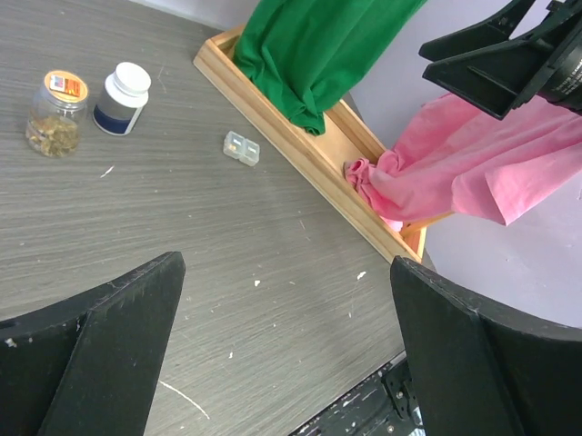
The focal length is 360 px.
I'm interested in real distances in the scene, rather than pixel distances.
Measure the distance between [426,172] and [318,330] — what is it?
32.4 cm

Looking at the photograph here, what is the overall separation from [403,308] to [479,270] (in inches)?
32.40

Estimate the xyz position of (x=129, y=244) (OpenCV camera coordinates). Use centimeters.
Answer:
(-18.8, 2.9, 41.2)

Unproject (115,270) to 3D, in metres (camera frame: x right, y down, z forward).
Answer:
(-0.194, 0.056, 0.390)

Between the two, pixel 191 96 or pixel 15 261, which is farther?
pixel 191 96

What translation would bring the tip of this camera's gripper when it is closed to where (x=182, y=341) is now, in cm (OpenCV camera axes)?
(-12.1, 12.2, 25.4)

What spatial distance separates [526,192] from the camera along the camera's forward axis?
0.486 m

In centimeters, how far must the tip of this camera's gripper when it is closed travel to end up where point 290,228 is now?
44.3

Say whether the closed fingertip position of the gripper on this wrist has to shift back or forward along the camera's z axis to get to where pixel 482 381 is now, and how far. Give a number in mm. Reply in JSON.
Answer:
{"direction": "back", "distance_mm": 71}

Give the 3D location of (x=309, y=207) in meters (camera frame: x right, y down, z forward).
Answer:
(0.034, -0.022, 0.647)

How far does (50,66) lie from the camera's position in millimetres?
446

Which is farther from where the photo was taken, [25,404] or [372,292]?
[372,292]

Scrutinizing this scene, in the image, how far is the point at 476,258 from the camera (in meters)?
0.843

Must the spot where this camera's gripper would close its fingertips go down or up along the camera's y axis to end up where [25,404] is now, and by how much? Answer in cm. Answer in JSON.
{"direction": "down", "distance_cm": 1.6}

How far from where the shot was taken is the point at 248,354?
0.447 metres

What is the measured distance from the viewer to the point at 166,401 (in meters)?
0.366

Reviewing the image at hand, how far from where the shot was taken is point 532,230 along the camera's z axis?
75.8 cm

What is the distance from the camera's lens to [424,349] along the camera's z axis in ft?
0.366

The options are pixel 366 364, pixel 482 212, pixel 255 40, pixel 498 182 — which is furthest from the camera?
pixel 255 40

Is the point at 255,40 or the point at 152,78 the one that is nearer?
the point at 152,78

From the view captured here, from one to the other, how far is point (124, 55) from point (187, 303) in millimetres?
382

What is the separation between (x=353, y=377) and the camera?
1.769ft

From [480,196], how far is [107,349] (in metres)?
0.538

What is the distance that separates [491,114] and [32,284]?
45.9cm

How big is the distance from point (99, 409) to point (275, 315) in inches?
16.73

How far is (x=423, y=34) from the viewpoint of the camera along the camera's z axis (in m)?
0.874

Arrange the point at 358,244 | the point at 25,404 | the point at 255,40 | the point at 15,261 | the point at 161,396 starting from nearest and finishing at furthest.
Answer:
the point at 25,404
the point at 15,261
the point at 161,396
the point at 255,40
the point at 358,244
